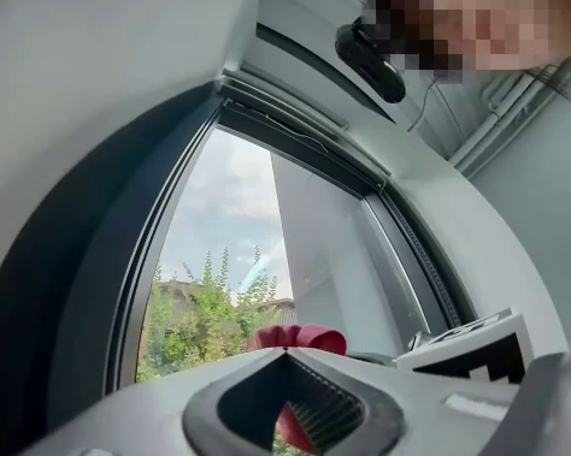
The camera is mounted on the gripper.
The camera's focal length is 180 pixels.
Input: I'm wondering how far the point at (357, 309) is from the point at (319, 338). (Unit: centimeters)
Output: Roughly 67 cm.
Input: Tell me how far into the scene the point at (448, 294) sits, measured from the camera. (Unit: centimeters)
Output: Roughly 40 cm.
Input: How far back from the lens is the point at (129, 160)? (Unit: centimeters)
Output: Roughly 12 cm.
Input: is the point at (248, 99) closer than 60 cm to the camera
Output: Yep.
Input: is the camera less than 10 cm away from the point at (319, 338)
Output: Nope.
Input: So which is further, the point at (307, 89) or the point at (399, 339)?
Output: The point at (307, 89).
